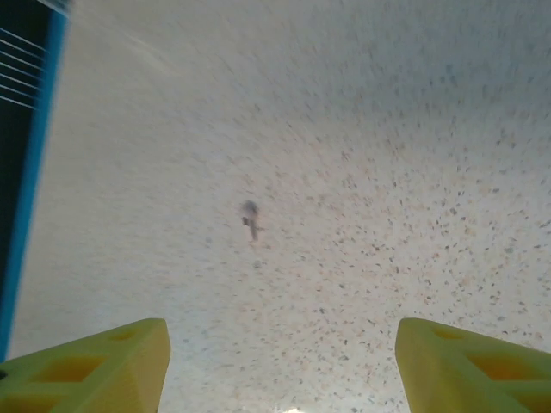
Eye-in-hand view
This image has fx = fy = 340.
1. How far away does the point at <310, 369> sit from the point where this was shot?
26.9 centimeters.
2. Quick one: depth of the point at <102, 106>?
48.0 centimeters.
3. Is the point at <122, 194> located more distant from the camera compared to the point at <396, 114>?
Yes.
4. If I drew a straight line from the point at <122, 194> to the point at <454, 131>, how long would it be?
37.5 centimeters.
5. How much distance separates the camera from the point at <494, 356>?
7.0 centimeters.
